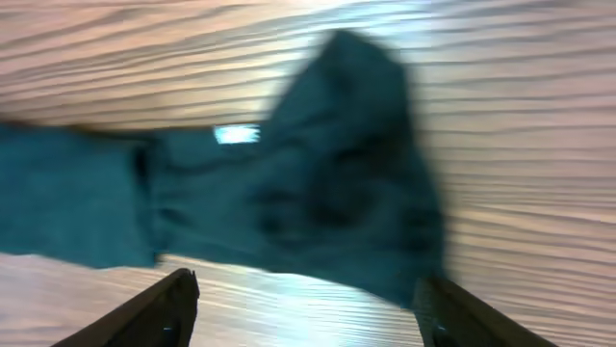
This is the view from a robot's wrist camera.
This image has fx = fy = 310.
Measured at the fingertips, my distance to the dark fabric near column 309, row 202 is twelve centimetres.
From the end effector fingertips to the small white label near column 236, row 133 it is fifteen centimetres.
